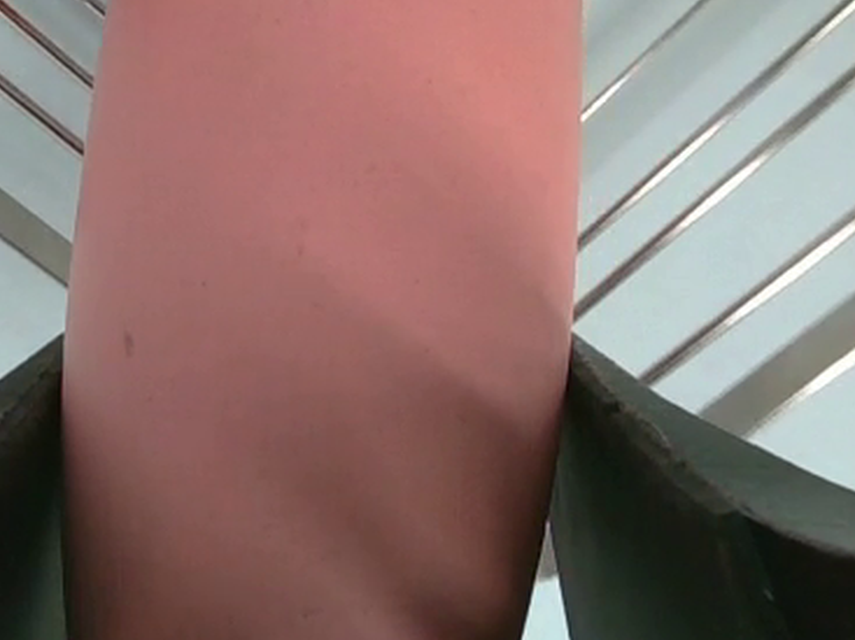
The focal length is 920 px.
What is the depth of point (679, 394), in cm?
30.0
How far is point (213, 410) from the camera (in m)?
0.096
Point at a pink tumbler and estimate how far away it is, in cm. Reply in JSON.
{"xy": [327, 280], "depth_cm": 9.6}
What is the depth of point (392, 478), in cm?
9.5
